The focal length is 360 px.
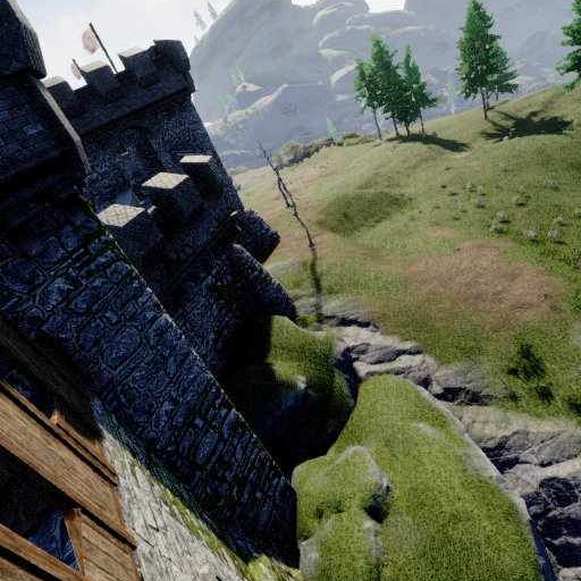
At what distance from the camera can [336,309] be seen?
2067cm

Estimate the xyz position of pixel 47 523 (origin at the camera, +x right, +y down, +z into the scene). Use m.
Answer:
(-2.77, 2.63, 4.33)

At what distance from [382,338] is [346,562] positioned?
33.1ft

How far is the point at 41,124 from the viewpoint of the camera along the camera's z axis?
6.09 m

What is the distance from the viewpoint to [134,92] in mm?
21912

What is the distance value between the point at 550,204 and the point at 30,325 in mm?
29383

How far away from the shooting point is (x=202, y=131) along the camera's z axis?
25437 millimetres

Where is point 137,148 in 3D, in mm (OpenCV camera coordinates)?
(-13125, -12324, 30428)

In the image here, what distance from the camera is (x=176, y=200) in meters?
14.7

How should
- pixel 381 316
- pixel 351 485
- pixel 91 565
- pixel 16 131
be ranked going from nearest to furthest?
pixel 91 565
pixel 16 131
pixel 351 485
pixel 381 316

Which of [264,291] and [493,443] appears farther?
[264,291]

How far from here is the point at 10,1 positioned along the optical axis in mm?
5450

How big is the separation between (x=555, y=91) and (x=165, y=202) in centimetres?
5361

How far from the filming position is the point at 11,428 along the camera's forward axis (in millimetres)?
3315

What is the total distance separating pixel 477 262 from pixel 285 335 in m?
11.2

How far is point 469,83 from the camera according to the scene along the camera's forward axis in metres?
43.2

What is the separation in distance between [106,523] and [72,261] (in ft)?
16.3

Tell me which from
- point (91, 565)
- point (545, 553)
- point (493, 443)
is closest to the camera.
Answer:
point (91, 565)

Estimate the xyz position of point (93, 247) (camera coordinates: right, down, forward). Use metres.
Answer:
(-3.98, -0.88, 7.30)

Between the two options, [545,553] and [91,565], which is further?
[545,553]

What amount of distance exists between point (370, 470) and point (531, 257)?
47.5ft

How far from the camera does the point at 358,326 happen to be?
758 inches

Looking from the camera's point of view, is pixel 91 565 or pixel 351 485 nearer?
pixel 91 565
